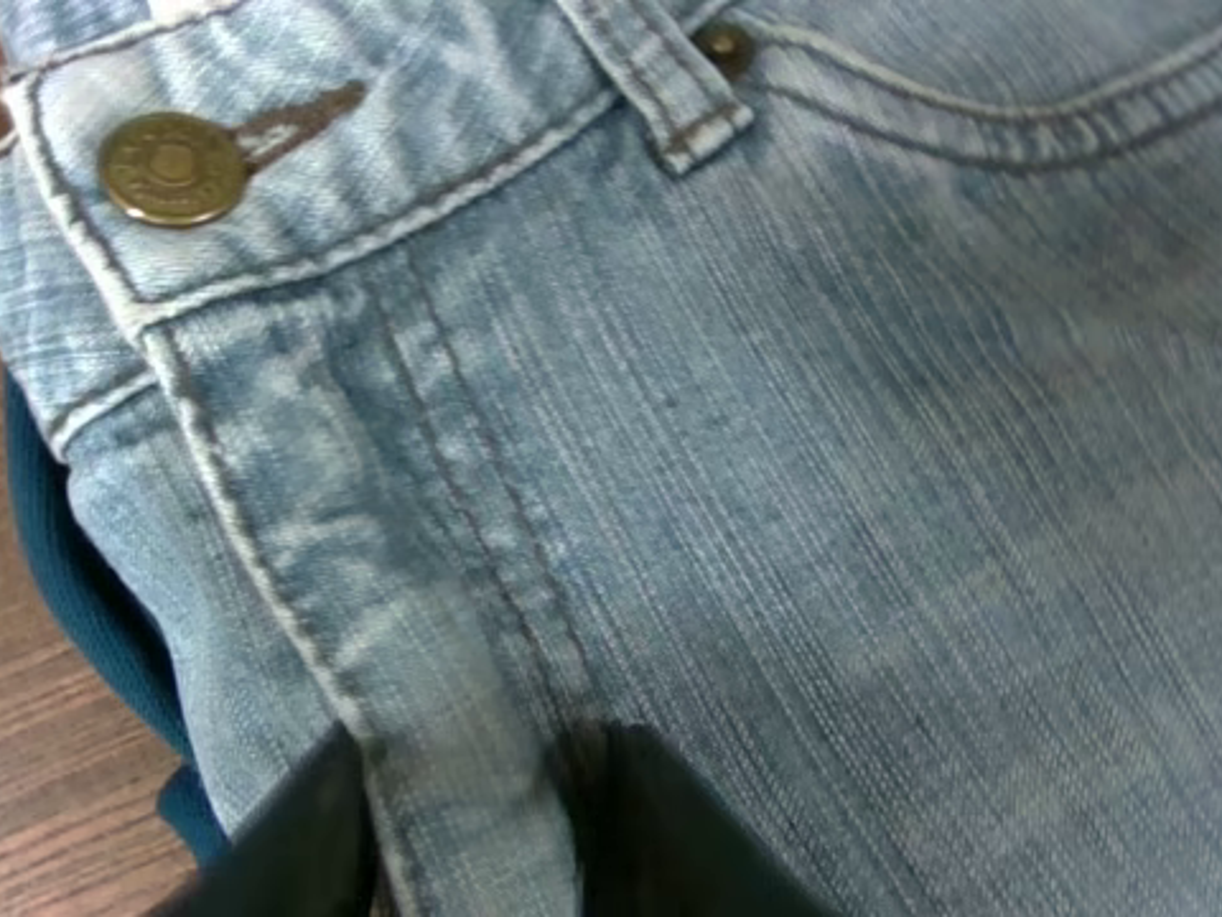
From the image, the width of the brass-coloured metal button at (174, 174) is estimated at 1.7 cm.
The distance of the brass-coloured metal button at (174, 174) from the denim shorts at (734, 408) is about 7.4 cm.
The depth of the brass-coloured metal button at (174, 174) is 10.0 cm.
